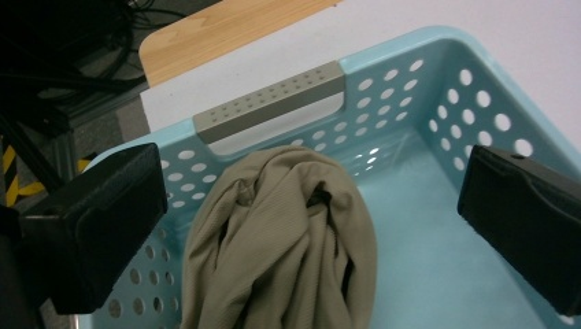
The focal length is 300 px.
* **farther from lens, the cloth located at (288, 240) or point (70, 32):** point (70, 32)
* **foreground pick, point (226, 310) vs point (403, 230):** point (226, 310)
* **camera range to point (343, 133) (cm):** 20.0
